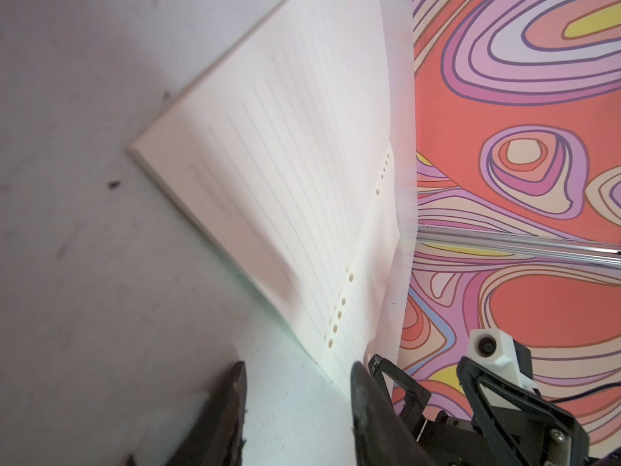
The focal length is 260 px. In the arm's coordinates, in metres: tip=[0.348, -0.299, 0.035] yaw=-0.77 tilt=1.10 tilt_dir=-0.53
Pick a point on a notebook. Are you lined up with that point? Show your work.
Notebook: at (284, 162)
Where the gripper would land if lowered straight down: (259, 361)
Gap right in the image ≈ 0.020 m
Gap up in the image ≈ 0.071 m
Image right, in the arm's axes = (cos(yaw), sin(yaw)) = (cos(-0.77), sin(-0.77)) = (0.718, -0.696)
Image up, in the arm's axes = (-sin(yaw), cos(yaw)) = (0.696, 0.718)
Move = gap right · image right + gap up · image up = 0.020 · (0.718, -0.696) + 0.071 · (0.696, 0.718) = (0.064, 0.037) m
Goal = tip + move = (0.348, -0.299) + (0.064, 0.037) = (0.412, -0.262) m
Distance to move = √(0.064² + 0.037²) = 0.074 m
Lined up (within 0.02 m)? 0.074 ≥ 0.02, so no
